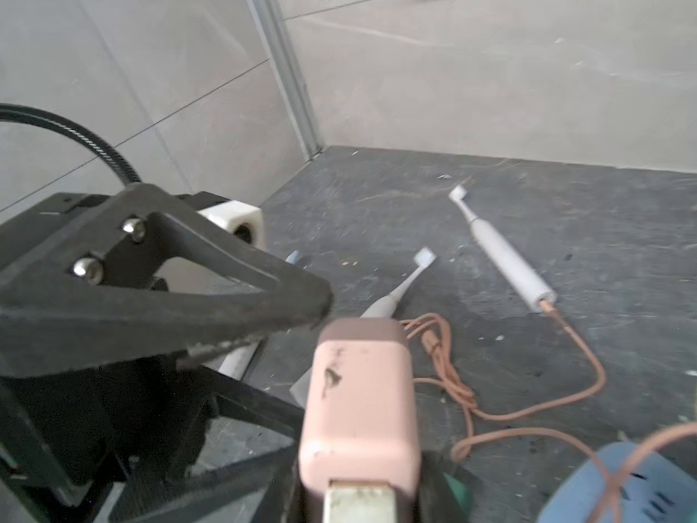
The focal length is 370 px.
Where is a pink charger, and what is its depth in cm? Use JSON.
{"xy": [358, 431], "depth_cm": 8.4}
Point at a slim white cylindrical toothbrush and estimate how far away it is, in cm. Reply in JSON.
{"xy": [507, 259], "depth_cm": 38.4}
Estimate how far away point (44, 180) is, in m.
0.506
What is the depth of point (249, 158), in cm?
73.2
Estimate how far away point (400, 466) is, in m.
0.081
